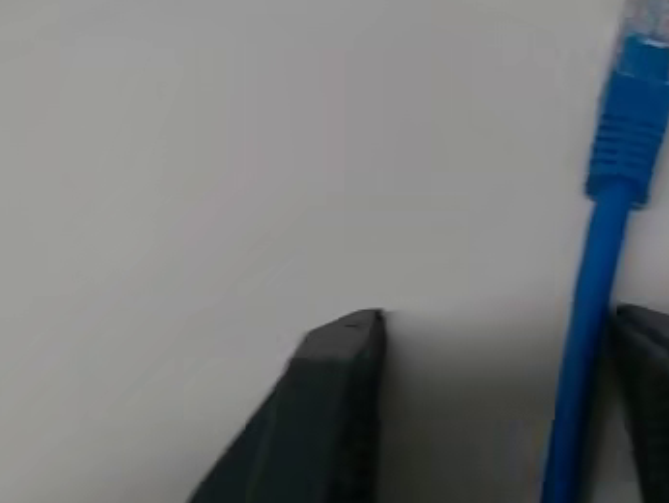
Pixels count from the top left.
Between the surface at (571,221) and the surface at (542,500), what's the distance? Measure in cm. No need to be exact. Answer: Around 4 cm, point to point.
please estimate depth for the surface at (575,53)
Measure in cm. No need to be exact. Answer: Maybe 11 cm.
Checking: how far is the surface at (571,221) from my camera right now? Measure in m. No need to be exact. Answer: It's about 0.10 m away.
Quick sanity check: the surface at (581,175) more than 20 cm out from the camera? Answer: Nope
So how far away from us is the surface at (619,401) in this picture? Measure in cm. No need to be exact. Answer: About 9 cm.
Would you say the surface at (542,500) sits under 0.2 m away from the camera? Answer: Yep
